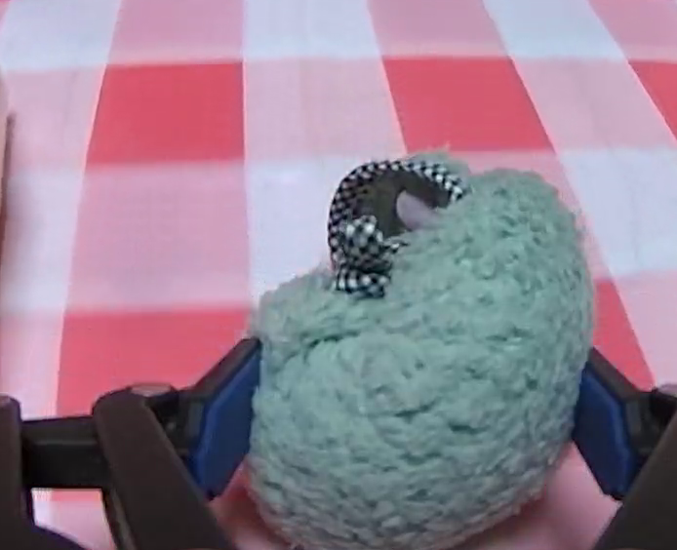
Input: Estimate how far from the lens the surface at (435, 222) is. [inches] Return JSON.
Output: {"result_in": 4.8}
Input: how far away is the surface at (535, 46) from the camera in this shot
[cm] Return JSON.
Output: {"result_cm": 27.1}
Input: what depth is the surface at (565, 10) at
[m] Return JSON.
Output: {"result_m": 0.291}
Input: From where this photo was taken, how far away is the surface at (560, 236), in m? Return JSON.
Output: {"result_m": 0.122}
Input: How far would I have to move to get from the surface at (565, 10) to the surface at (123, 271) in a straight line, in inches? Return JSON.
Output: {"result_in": 8.6}
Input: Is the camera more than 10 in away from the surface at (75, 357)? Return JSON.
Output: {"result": false}
